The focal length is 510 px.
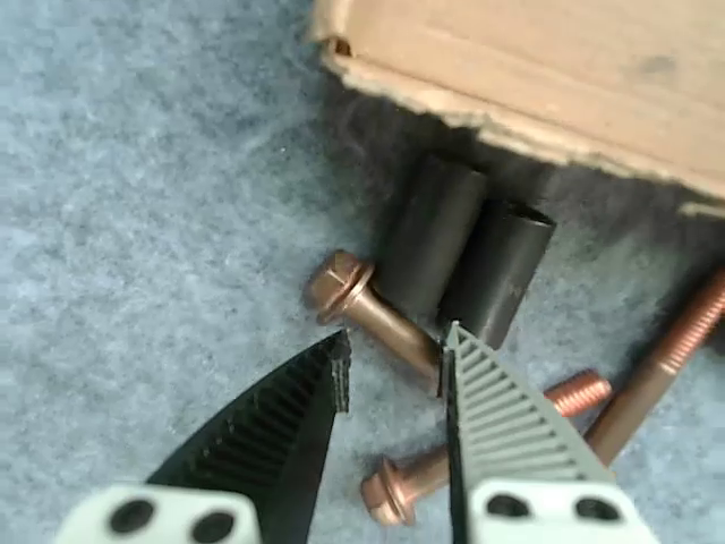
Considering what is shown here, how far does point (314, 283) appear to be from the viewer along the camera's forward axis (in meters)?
0.130

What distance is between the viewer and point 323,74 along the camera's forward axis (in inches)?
4.57

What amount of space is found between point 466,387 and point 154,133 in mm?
90

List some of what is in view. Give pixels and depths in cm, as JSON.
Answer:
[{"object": "cardboard box", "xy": [544, 68], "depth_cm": 11.6}, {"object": "copper bolt", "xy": [368, 307], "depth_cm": 13.0}]

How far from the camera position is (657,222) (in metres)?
0.132

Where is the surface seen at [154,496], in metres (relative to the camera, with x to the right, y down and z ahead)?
(-0.031, 0.033, 0.076)

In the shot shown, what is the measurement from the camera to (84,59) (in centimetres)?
11.3

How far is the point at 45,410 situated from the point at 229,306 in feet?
0.201

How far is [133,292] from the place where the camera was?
0.132 metres

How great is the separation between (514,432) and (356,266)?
56 mm

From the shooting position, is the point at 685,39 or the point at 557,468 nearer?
the point at 557,468

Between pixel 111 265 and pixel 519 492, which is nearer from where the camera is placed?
pixel 519 492

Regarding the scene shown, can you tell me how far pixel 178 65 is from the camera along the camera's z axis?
11.4 cm

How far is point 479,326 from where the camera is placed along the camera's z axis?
0.395 ft

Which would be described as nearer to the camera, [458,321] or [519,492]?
[519,492]

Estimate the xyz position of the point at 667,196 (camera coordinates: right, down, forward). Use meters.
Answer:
(0.077, -0.019, 0.130)

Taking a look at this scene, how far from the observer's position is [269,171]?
12.3 cm

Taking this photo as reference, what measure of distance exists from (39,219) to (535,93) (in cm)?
12.1
